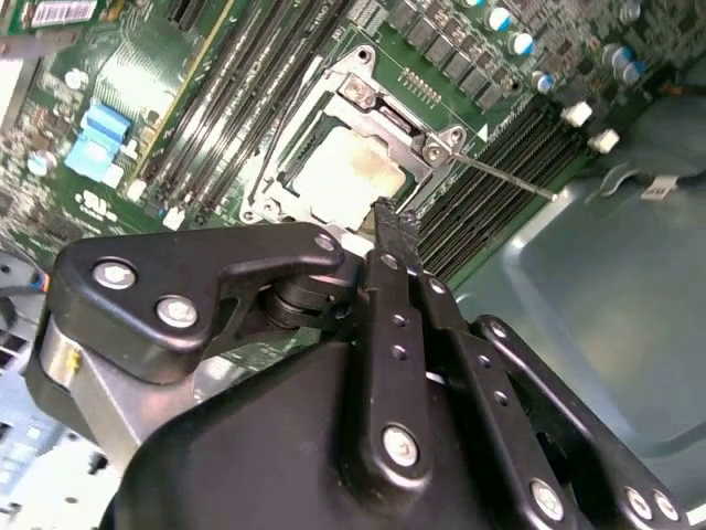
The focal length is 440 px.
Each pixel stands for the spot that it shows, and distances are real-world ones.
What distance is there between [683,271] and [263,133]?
0.18 meters

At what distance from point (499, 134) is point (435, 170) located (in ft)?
0.11

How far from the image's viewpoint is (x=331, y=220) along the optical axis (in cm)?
21.8

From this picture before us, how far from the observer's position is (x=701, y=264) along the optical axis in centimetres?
15.0

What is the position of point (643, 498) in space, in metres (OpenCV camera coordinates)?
(0.054, 0.043, 0.079)

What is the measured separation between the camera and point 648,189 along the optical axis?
7.18 inches

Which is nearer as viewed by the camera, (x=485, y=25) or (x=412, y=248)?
(x=412, y=248)

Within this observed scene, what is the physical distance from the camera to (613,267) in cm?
17.9

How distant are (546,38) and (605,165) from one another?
2.64 inches

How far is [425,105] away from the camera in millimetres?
197

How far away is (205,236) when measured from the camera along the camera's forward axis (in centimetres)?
9.2

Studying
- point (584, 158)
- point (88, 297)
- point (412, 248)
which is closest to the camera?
point (88, 297)

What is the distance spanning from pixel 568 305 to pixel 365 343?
13.9cm

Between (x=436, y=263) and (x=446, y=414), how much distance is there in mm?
163

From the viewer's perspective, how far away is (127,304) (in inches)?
2.62

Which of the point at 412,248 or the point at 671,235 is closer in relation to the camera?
the point at 412,248

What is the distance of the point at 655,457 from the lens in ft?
0.43

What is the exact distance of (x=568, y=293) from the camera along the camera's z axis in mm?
191

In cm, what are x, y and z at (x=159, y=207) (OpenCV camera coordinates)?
(-8.9, -2.6, 20.1)

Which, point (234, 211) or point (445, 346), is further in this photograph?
point (234, 211)

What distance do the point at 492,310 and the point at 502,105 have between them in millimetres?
99

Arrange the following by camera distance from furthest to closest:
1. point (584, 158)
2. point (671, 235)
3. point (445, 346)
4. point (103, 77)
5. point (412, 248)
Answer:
point (584, 158) → point (103, 77) → point (671, 235) → point (412, 248) → point (445, 346)

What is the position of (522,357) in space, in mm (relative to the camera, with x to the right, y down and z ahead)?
(43, 24, 110)
